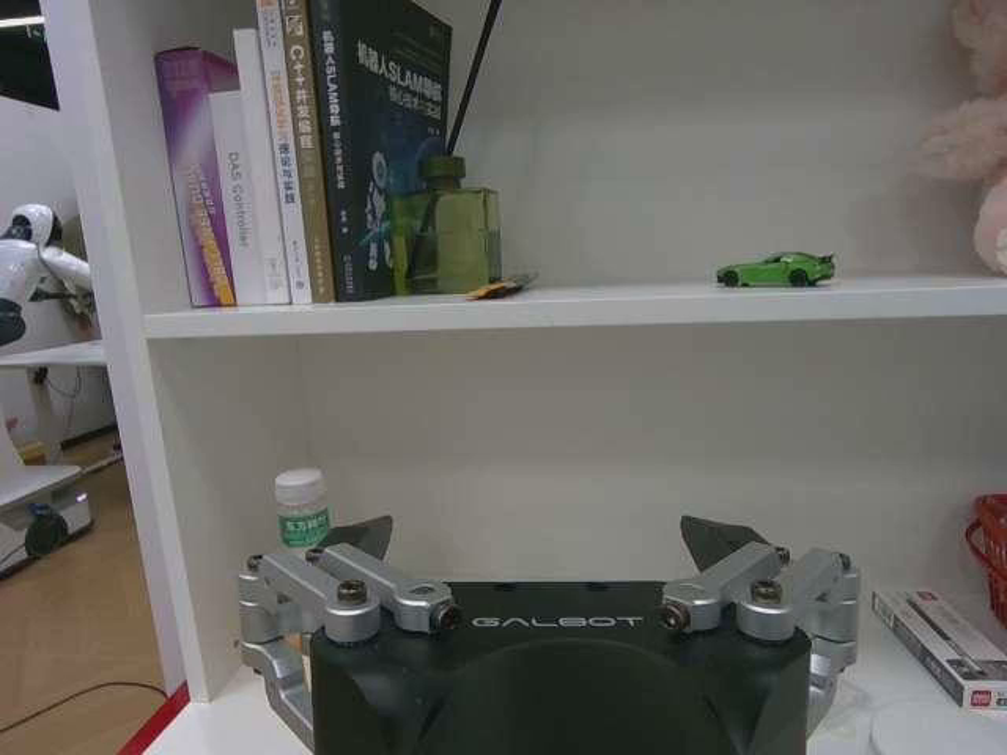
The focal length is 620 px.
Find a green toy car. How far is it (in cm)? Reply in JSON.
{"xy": [774, 269], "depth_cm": 44.7}
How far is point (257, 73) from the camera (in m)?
0.473
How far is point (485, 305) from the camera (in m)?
0.433
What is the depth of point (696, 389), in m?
0.657
